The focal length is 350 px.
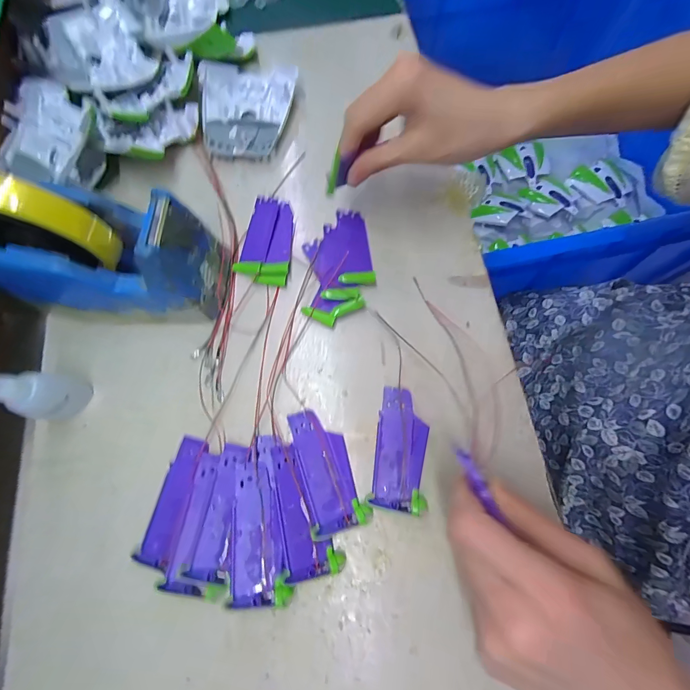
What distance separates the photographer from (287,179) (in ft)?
1.15

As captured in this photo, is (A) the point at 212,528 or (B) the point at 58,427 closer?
(A) the point at 212,528

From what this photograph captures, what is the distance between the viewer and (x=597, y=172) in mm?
621

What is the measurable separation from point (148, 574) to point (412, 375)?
0.778 ft

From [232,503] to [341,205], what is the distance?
0.27 m

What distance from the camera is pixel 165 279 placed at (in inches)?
9.66

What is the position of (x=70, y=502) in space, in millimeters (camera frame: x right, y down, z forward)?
(-205, 117, 259)

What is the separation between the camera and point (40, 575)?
24.7 cm

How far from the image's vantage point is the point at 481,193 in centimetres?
32.6

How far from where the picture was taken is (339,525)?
0.24 meters

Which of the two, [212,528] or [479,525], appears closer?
[479,525]

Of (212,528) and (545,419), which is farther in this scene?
(545,419)

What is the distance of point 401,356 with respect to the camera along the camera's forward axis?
0.29m

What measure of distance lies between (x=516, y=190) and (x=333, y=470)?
25.25 inches

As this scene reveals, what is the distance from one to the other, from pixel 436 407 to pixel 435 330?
6.4 cm

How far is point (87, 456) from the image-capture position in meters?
0.27

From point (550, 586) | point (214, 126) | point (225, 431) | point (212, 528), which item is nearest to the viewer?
point (550, 586)

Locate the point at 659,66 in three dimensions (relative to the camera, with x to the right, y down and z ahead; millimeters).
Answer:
(229, -202, 253)

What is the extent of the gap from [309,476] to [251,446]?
0.05 meters

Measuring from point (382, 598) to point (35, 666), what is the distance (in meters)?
0.23

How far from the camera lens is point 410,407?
0.28 m

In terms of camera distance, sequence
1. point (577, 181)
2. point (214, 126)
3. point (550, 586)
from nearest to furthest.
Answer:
1. point (550, 586)
2. point (214, 126)
3. point (577, 181)

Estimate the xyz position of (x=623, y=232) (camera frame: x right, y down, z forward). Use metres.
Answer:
(0.295, -0.119, 0.368)
